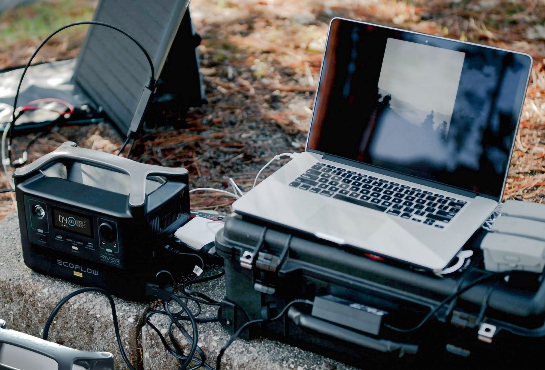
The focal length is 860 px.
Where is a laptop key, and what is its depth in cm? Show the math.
Position in the image: (360, 202)
Edges: (334, 195), (387, 209)
Span in the image = √((387 − 334)² + (209 − 195)²) = 55 px
Physical span ≈ 7.9 cm
Distance from the camera = focal length × physical span / span in the image = 860 × 7.9 / 55 = 123.5 cm
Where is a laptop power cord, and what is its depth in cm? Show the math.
Position in the image: (233, 184)
Edges: (190, 192), (298, 153)
Span in the image = √((298 − 190)² + (192 − 153)²) = 115 px
Physical span ≈ 20.4 cm
Distance from the camera = focal length × physical span / span in the image = 860 × 20.4 / 115 = 152.6 cm
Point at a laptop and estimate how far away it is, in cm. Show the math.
Position in the image: (400, 144)
Edges: (293, 229), (520, 52)
Span in the image = √((520 − 293)² + (229 − 52)²) = 288 px
Physical span ≈ 42.5 cm
Distance from the camera = focal length × physical span / span in the image = 860 × 42.5 / 288 = 126.9 cm
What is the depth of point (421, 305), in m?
1.123
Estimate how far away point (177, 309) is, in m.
1.360
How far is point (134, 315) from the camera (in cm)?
135.9
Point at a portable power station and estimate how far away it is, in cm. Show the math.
Position in the image: (98, 217)
Edges: (18, 205), (188, 220)
Span in the image = √((188 − 18)² + (220 − 205)²) = 171 px
Physical span ≈ 26.4 cm
Distance from the camera = focal length × physical span / span in the image = 860 × 26.4 / 171 = 132.8 cm
